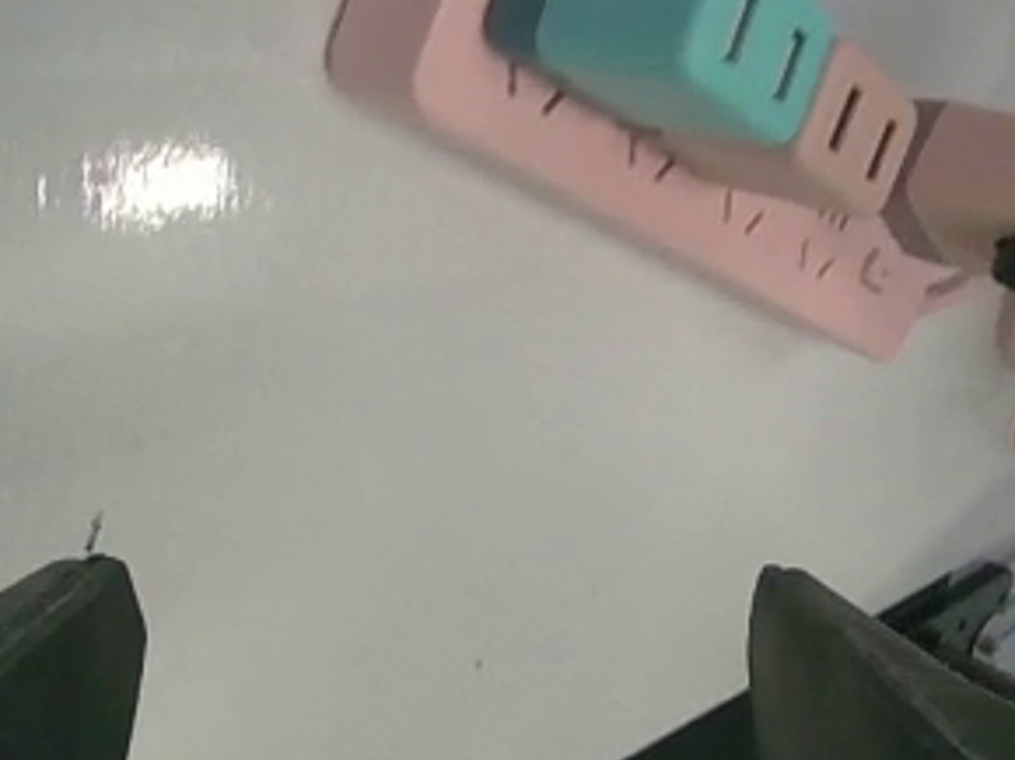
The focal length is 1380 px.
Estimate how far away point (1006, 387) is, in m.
0.56
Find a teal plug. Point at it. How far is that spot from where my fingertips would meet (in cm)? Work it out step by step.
Where the fingertips would meet: pixel (438, 583), depth ~ 15.0 cm
Teal plug: pixel (670, 26), depth ~ 21.7 cm
Forward = object depth - fingertip depth = 21.7 - 15.0 = 6.7 cm
Right of the fingertips ~ 3.5 cm
Down from the fingertips ~ -8.1 cm
Distance = sqrt(forward**2 + right**2 + down**2) = sqrt(6.7**2 + 3.5**2 + (-8.1)**2) = 11.1 cm
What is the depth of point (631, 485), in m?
0.38
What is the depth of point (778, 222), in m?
0.34
